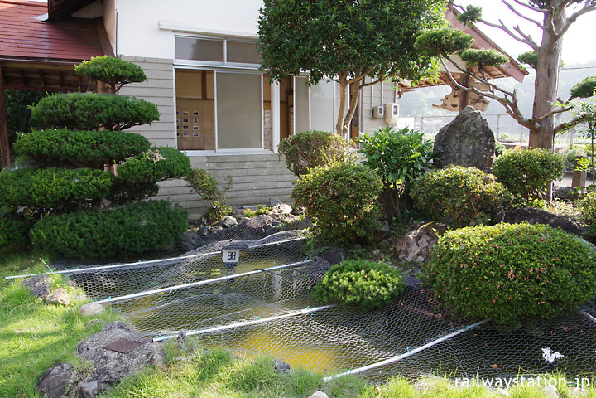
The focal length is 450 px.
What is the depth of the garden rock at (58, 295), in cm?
433.2
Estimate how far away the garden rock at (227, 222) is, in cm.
773.8
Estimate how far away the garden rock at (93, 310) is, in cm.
408.2
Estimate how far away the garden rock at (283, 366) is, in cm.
312.7
